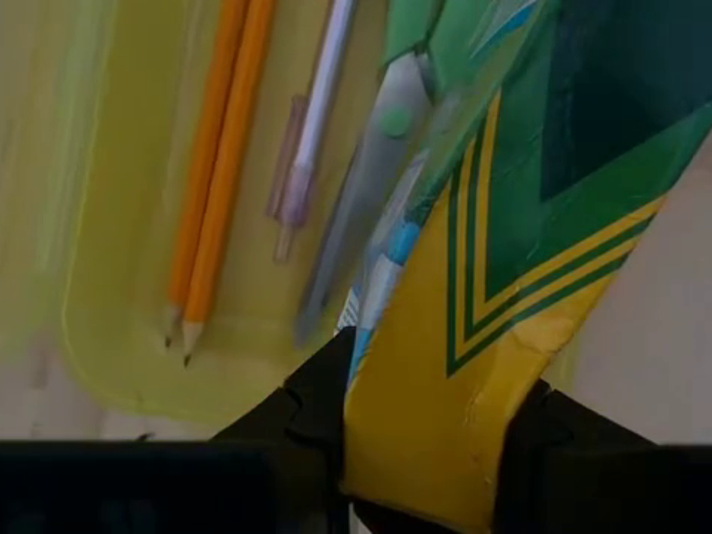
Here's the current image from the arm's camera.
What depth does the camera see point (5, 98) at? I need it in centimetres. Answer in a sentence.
From the lens, point (5, 98) is about 14.7cm away.
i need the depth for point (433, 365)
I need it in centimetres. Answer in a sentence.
Point (433, 365) has a depth from the camera of 6.7cm.
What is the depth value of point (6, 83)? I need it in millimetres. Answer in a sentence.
The range from the camera to point (6, 83) is 147mm.
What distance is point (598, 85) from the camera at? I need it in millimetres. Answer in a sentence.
Point (598, 85) sits 61mm from the camera.
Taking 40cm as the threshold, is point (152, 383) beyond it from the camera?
No
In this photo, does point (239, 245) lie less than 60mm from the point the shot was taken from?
No
